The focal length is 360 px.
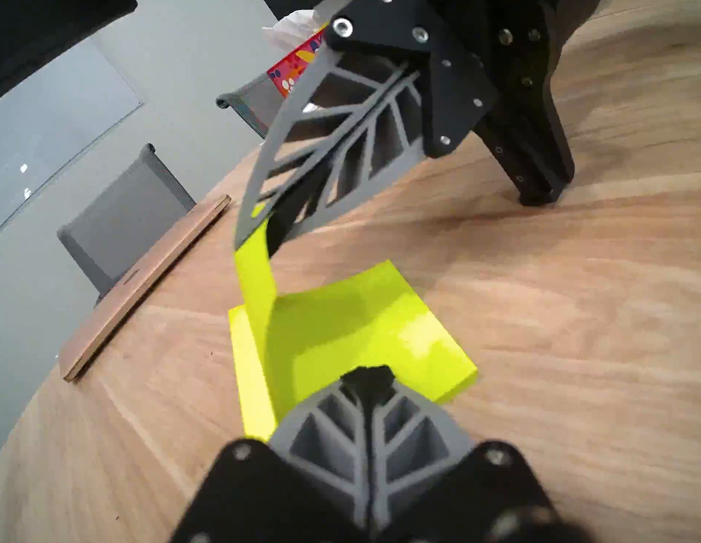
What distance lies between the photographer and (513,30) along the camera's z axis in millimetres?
101

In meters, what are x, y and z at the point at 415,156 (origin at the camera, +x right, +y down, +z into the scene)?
(0.020, -0.036, 0.110)

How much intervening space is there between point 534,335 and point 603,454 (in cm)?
4.0

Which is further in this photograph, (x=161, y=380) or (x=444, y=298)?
(x=161, y=380)

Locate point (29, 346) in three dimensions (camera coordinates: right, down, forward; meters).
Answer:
(-1.788, 0.400, 1.749)

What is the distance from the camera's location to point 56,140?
188.4 cm

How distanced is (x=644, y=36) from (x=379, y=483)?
0.313m

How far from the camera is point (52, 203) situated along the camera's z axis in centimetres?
187.6

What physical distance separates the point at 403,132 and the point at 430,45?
28 millimetres

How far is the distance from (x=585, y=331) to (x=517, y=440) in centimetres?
3.8

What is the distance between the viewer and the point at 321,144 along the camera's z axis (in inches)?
4.18

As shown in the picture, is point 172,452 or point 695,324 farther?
point 172,452

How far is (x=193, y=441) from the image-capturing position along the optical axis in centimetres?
16.6

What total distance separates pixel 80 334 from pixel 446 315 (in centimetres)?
52.5

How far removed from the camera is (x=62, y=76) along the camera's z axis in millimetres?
1883

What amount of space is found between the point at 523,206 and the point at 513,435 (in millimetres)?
101

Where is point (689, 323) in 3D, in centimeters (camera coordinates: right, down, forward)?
(8.9, 1.3, 7.8)

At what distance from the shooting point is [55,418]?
1.101ft

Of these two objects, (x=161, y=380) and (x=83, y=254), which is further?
(x=83, y=254)

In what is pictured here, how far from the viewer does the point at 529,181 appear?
137mm

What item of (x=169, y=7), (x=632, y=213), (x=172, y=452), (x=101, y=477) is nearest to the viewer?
(x=632, y=213)

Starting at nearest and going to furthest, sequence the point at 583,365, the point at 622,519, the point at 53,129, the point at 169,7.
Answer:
the point at 622,519, the point at 583,365, the point at 53,129, the point at 169,7

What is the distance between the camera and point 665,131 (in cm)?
12.9
